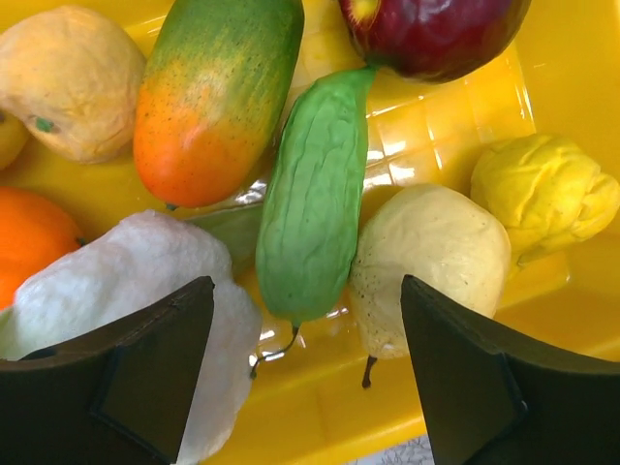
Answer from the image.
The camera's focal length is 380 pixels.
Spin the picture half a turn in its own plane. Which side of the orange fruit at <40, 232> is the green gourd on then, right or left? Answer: Left
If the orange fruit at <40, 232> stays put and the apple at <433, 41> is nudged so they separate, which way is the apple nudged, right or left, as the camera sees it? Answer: Right
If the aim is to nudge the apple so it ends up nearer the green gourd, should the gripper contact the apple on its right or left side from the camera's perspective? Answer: Right
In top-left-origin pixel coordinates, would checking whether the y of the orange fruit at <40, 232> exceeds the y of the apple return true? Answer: Yes
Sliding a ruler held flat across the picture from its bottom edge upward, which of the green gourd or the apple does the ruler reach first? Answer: The green gourd
